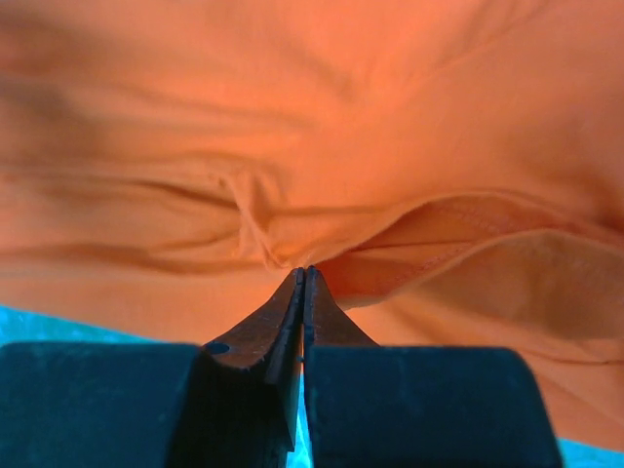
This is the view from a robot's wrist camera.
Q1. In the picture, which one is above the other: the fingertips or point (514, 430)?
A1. the fingertips

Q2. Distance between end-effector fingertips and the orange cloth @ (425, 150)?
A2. 7.3 centimetres

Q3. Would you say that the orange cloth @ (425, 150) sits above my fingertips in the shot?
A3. yes

